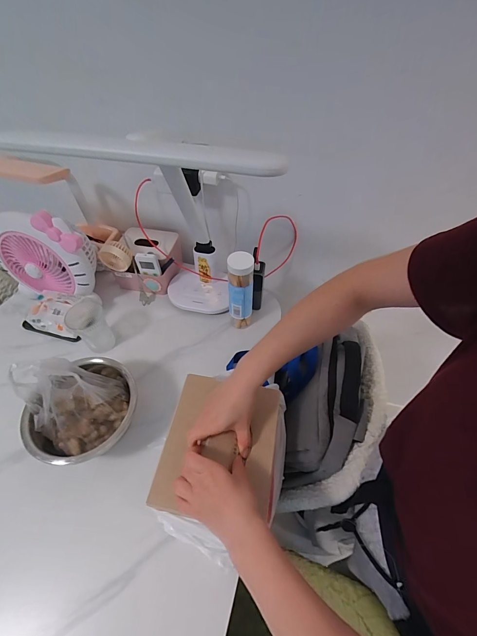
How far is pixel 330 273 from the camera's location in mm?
919

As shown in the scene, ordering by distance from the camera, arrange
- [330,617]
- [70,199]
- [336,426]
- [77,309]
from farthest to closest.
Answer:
[70,199] → [77,309] → [336,426] → [330,617]

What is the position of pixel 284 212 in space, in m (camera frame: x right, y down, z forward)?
(0.118, -0.272, 0.771)

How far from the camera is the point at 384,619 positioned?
0.376 m

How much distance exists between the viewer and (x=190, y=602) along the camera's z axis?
1.451ft

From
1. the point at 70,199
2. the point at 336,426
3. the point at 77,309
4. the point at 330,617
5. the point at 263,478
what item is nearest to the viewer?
the point at 330,617

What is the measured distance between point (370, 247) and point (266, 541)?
763mm

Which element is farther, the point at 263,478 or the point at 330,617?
the point at 263,478

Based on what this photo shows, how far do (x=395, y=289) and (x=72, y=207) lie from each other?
0.854 metres

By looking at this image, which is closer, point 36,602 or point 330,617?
point 330,617

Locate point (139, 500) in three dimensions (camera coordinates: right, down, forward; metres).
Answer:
(-0.176, 0.324, 0.531)

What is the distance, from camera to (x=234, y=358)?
70.0 centimetres

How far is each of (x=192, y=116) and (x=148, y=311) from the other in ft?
1.559

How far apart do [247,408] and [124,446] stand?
12.04 inches

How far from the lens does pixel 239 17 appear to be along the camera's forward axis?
0.672 ft

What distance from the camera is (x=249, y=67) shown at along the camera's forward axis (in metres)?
0.286

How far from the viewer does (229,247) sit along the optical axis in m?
0.874

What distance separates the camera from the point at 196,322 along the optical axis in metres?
0.785

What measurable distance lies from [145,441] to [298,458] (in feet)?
0.982

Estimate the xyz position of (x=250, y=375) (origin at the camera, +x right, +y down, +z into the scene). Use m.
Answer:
(0.018, 0.082, 0.426)

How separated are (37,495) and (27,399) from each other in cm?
19.0

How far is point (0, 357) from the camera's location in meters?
0.721

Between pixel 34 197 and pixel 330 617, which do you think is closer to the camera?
pixel 330 617
